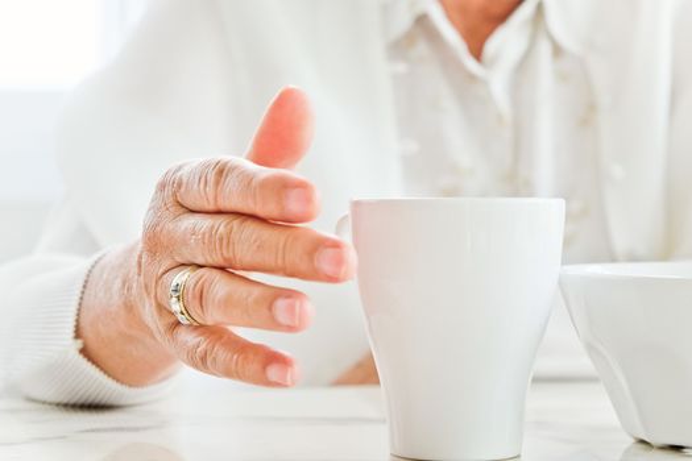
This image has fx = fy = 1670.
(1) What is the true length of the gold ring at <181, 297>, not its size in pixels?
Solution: 23 mm
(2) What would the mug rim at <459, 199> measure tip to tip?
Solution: 78 mm
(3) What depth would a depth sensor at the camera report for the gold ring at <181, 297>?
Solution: 703 mm
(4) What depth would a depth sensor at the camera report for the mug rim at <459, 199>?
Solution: 610 mm
